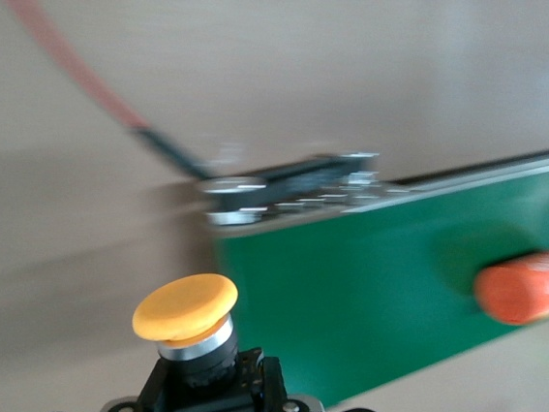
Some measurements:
The physical width of the yellow-capped button comes out to 35 mm.
Looking at the orange cylinder and the yellow-capped button, what sits nearer the lens is the yellow-capped button.
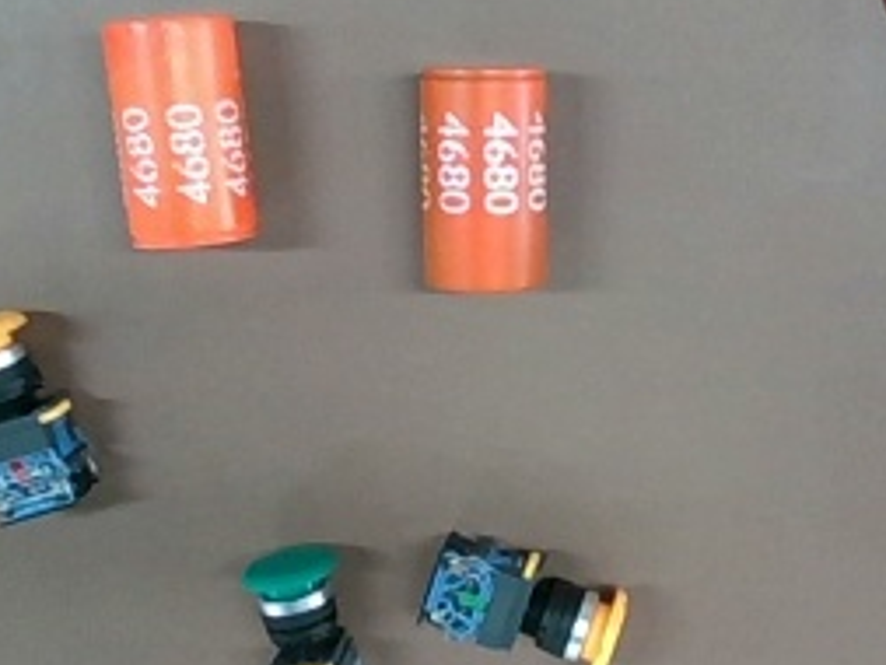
The physical width of the orange cylinder at pixel (176, 68) comes out to 45 mm.
